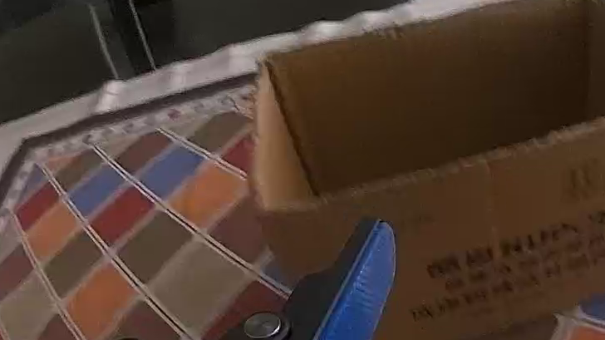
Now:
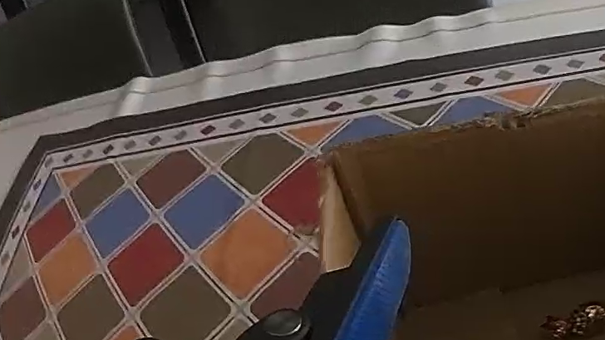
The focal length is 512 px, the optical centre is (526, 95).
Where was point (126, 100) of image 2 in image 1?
[101, 100]
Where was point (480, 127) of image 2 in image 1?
[369, 35]
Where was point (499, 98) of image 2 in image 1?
hidden
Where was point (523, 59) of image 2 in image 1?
hidden
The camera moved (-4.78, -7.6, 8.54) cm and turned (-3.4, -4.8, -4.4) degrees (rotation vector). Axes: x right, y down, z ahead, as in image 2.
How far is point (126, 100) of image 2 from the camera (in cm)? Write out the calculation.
Same point in image 1: (101, 100)
Lens distortion: too large to triangulate
Estimated depth ~ 50.5 cm
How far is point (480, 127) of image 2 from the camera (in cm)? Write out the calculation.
Same point in image 1: (369, 35)
Lens distortion: small
With the camera's turn undone = (369, 35) rotated by (3.4, 4.8, 4.4) degrees = (420, -5)
Disparity in y = -5 - 127 = -132 px
Pixels from centre = -5 - 95 = -100 px
Depth = (focal length * move down - pixels from centre * move ahead) / disparity = (512 * (-7.6) - (-100) * 8.54) / (-132) = (-3891.2 - (-854)) / (-132) = -3037.2 / (-132) = 23.0 cm
